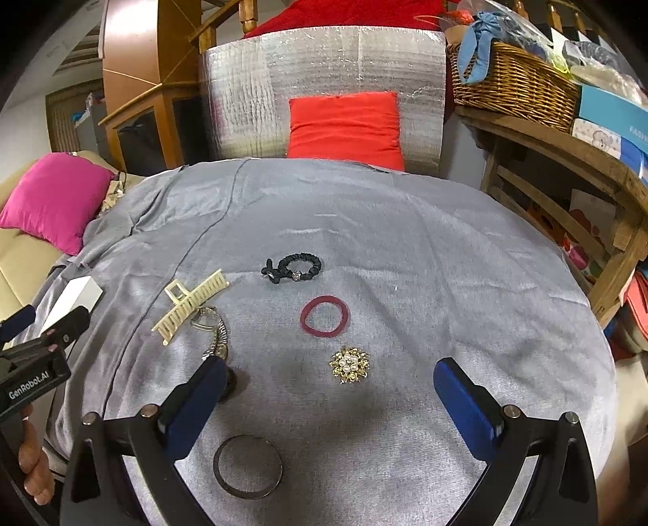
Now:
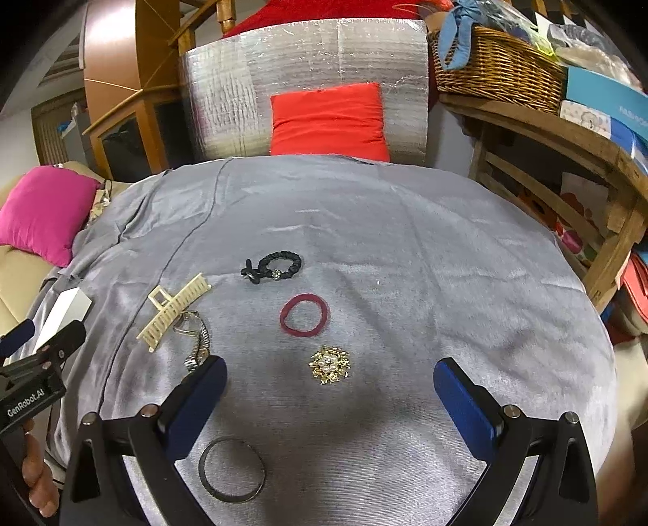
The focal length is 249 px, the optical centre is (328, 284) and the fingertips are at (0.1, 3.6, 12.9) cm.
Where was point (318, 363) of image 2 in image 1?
[338, 362]
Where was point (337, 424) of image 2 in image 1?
[354, 422]
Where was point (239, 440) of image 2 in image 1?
[255, 435]
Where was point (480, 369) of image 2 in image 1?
[490, 374]
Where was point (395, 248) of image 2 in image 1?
[411, 256]
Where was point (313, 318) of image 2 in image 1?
[333, 319]
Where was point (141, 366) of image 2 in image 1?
[154, 358]
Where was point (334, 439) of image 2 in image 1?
[352, 437]
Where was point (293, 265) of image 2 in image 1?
[313, 267]
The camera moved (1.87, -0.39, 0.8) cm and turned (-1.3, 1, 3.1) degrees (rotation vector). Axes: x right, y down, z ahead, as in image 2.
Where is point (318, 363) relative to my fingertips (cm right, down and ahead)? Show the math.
Match in image 1: (338, 362)
Lens distortion: small
Corrected for the turn = (338, 362) rotated by (1.3, -1, -3.1) degrees = (338, 355)
Parallax in x = 338 − 318 = 20 px
Pixels from centre = 338 − 328 = 10 px
Depth = (focal length × move right − pixels from centre × move ahead) / parallax = (249 × 1.87 − 10 × 0.8) / 20 = (465.63 − 8) / 20 = 457.63 / 20 = 22.9 cm
Right of the camera = (x − centre x) × depth / focal length = (318 − 328) × 22.9 / 249 = -0.9 cm
Down from the camera = (y − centre y) × depth / focal length = (363 − 284) × 22.9 / 249 = 7.3 cm
From the fingertips = (right, down, depth) − fingertips = (-0.9, 7.3, 22.9) − (0.1, 3.6, 12.9) = (-1.0, 3.7, 10.0) cm
Would closing now pinch that exact spot? no
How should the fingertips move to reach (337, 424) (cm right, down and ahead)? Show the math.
Match in image 1: (354, 422)
Lens distortion: too large to triangulate
Depth ≈ 18.2 cm
Right of the camera ≈ 0.7 cm
Down from the camera ≈ 11.5 cm
From the fingertips = (right, down, depth) − fingertips = (0.7, 11.5, 18.2) − (0.1, 3.6, 12.9) = (0.6, 7.9, 5.3) cm
Would closing now pinch that exact spot? no
